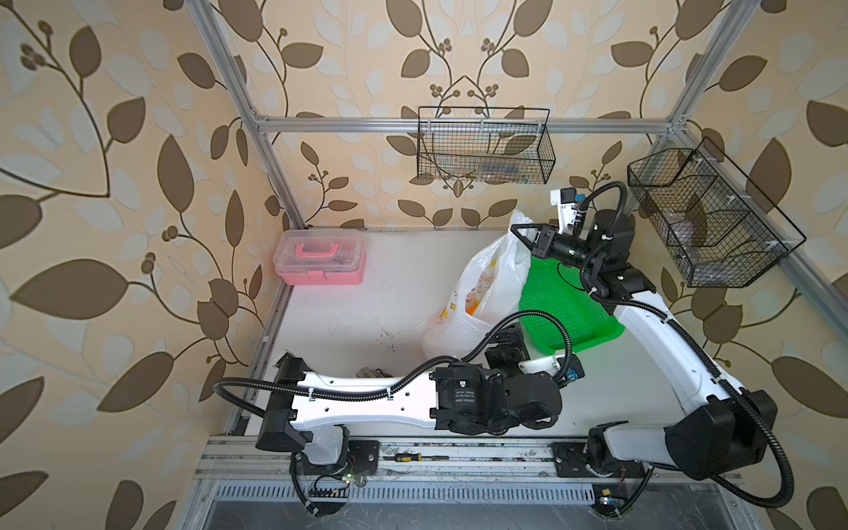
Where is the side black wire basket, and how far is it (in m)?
(720, 229), 0.746 m
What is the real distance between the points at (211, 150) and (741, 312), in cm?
130.4
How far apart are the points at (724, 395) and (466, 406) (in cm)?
32.6
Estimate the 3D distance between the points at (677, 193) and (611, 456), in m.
0.699
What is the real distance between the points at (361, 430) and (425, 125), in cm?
83.7
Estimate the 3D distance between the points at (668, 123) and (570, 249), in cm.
62.8
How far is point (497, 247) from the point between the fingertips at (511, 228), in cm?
5.2
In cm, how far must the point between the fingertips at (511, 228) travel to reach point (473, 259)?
10.8
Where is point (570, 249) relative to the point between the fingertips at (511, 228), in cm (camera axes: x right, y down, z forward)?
9.5, 5.1, -8.8
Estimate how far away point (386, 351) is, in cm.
92.5
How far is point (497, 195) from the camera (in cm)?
114.8
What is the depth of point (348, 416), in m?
0.397
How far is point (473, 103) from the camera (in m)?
0.915
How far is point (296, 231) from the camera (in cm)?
124.1
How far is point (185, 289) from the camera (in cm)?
70.9
